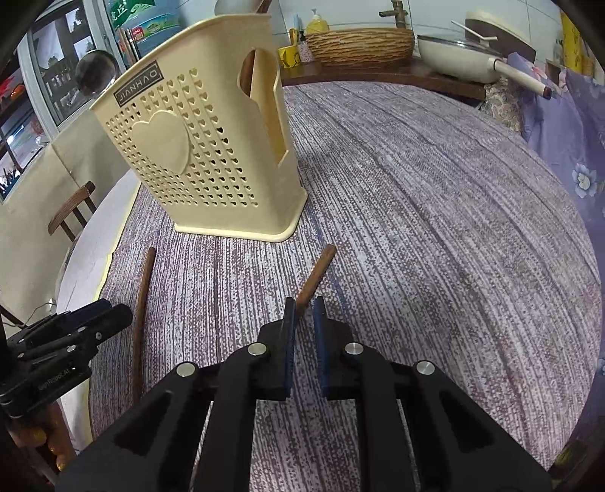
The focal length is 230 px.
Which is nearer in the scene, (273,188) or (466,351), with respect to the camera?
(466,351)

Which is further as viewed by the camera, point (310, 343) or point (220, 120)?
point (310, 343)

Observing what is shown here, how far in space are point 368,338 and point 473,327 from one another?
0.07 metres

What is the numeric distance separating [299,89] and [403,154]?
0.37m

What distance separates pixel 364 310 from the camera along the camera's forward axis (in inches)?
5.15

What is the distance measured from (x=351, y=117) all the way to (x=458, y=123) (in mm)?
167

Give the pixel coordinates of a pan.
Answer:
(461,57)

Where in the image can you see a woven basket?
(359, 45)

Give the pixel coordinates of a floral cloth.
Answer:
[567, 125]

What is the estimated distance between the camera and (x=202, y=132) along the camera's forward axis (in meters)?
0.11

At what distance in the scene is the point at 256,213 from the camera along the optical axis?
16.0 cm

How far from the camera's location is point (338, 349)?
0.08 m

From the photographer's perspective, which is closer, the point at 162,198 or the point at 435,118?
the point at 162,198

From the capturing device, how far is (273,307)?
144 mm

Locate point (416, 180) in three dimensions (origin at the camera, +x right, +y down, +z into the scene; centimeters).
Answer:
(10.5, -5.9, 19.1)

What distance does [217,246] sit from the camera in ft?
0.61

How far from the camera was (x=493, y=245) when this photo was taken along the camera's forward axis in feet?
0.44

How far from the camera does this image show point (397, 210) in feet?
0.56

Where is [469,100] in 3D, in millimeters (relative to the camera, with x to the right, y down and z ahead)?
(479, -414, 442)

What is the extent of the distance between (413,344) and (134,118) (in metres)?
0.22
